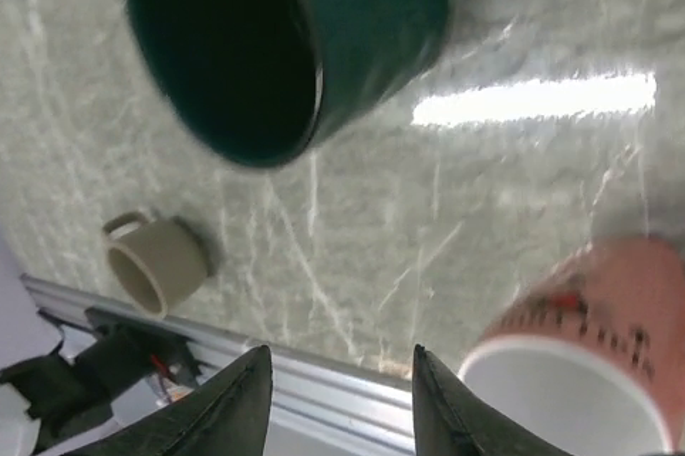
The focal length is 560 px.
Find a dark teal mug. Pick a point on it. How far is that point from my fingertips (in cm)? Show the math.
Where the fingertips would meet: at (338, 361), depth ≈ 14.9 cm
Dark teal mug: at (270, 50), depth ≈ 23.6 cm
Forward = object depth - fingertip depth = 23.6 - 14.9 = 8.7 cm
Right of the fingertips ≈ -3.2 cm
Down from the fingertips ≈ -12.1 cm
Total distance = √(forward² + right² + down²) = √(8.7² + (-3.2)² + (-12.1)²) = 15.2 cm
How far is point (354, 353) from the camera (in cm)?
38.4
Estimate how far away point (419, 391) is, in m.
0.124
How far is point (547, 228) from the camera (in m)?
0.241
